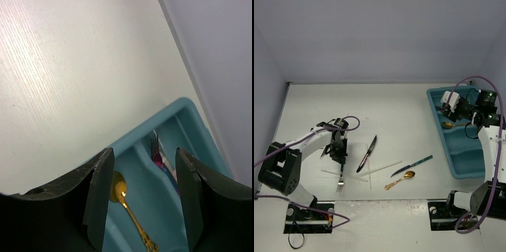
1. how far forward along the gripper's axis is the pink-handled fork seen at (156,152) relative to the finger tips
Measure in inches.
Approximately 6.3 in.
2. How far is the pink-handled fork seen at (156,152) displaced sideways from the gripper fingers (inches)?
1.0 in to the right.
